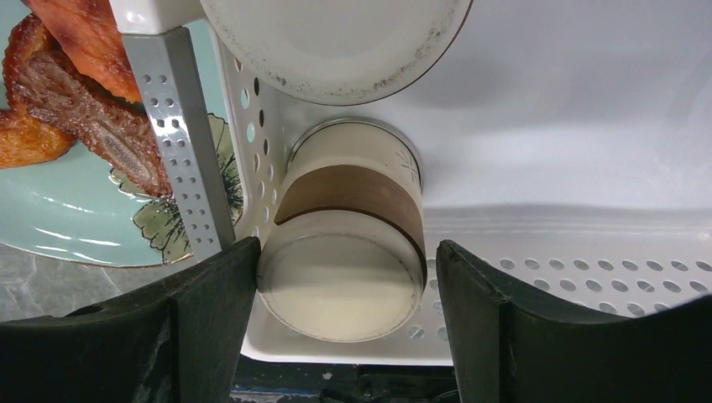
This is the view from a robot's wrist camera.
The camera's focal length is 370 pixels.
Input: Which vertical direction in the frame gets the food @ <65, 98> over to the plate @ <80, 217>?
[A] up
[B] down
Output: B
Input: Should the robot shift its gripper right or left to make more space between the gripper and the plate @ <80, 217>?
[A] left
[B] right
Output: B
Input: Should the robot move its gripper left or right to get away from the food?
[A] right
[B] left
Output: A
